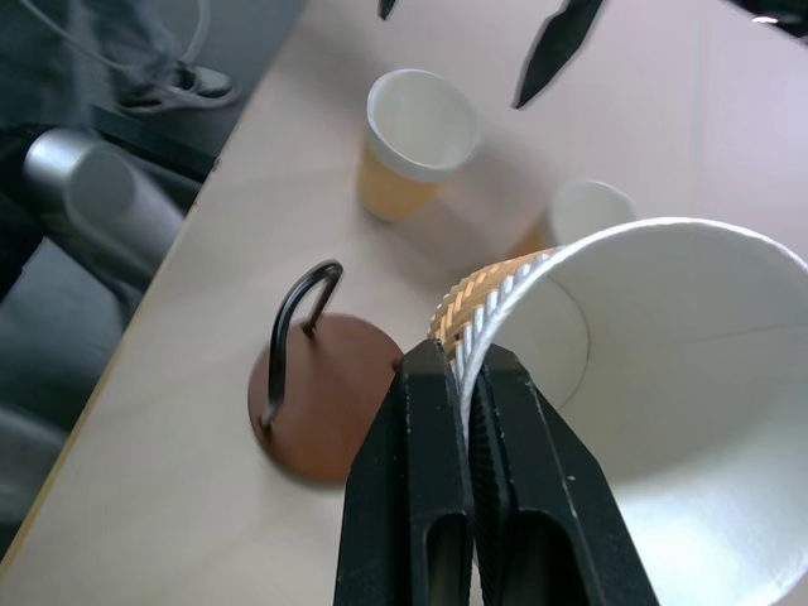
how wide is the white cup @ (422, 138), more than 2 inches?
yes
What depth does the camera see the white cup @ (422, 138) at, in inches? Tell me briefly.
Its depth is about 12.7 inches.
